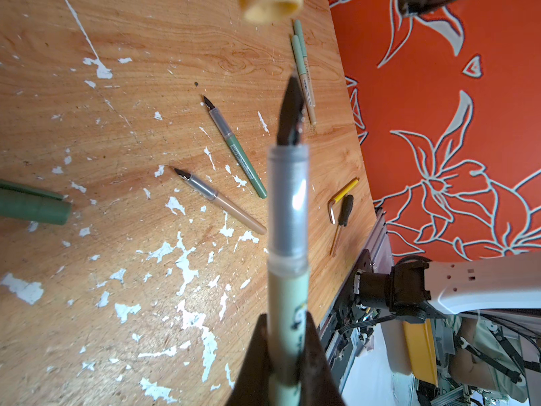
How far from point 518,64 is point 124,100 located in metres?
0.702

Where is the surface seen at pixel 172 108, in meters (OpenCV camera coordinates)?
(-0.089, -0.081, 0.208)

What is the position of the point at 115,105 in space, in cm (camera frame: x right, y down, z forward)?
(-11.7, -7.0, 17.5)

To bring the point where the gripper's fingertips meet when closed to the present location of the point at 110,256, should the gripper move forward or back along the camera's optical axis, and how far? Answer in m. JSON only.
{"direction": "forward", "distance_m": 0.070}

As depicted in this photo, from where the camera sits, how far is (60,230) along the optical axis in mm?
147

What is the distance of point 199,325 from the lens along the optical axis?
0.689 feet

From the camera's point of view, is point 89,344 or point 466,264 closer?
point 89,344

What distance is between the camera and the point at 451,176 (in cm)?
57.1

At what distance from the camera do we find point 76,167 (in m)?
0.155

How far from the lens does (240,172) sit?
26.4 cm

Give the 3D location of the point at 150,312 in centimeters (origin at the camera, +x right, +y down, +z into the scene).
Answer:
(-9.1, 7.8, 18.1)

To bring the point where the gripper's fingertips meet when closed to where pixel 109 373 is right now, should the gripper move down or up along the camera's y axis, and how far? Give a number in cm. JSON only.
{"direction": "down", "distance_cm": 5.7}

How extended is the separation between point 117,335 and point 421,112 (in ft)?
2.305

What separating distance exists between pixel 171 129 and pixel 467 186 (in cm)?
68.7

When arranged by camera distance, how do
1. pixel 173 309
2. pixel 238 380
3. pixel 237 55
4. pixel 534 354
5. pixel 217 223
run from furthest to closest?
1. pixel 534 354
2. pixel 237 55
3. pixel 217 223
4. pixel 173 309
5. pixel 238 380

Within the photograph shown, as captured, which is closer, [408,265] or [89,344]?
[89,344]

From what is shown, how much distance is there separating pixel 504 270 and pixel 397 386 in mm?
513

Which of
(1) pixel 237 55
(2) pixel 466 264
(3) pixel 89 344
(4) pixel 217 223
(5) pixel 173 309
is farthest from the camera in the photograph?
(2) pixel 466 264

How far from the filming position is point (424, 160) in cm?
59.4

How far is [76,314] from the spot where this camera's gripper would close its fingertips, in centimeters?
13.6

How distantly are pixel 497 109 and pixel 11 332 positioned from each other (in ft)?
2.541

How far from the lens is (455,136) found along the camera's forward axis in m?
0.538

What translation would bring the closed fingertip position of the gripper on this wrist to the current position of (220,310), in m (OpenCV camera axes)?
(-0.051, 0.049, 0.132)

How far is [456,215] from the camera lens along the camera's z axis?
23.31 inches

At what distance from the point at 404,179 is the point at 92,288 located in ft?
2.323

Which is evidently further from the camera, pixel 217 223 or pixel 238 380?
pixel 217 223

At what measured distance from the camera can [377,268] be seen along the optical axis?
591mm
